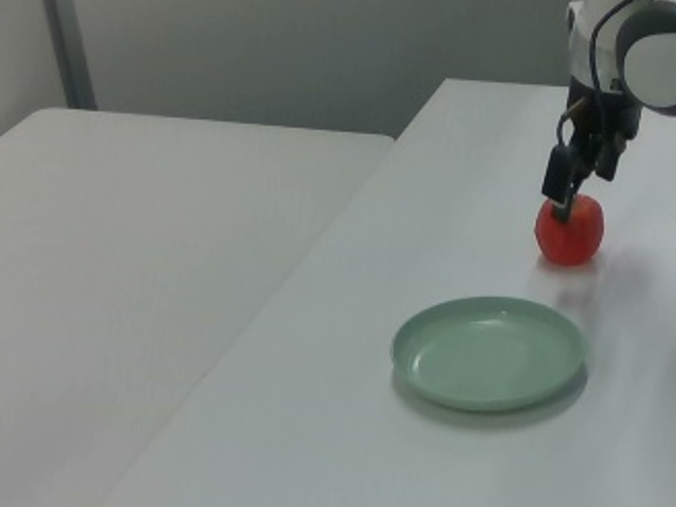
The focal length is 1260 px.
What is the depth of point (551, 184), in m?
1.33
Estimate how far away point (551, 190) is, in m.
1.33
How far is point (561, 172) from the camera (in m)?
1.31
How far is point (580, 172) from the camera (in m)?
1.33
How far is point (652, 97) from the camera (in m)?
1.11
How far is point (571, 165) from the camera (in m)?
1.29
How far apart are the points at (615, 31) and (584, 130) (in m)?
0.12
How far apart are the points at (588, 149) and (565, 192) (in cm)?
5.0
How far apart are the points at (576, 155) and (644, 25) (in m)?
0.21
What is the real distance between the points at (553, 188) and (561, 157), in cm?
4.0
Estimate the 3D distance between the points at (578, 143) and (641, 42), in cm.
22.0
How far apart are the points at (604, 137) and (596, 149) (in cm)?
1.9
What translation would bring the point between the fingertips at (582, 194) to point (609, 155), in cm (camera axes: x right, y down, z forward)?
3.0, -4.4, -0.1
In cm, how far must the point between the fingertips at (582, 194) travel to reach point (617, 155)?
5.7
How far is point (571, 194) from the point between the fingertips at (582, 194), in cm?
7.0
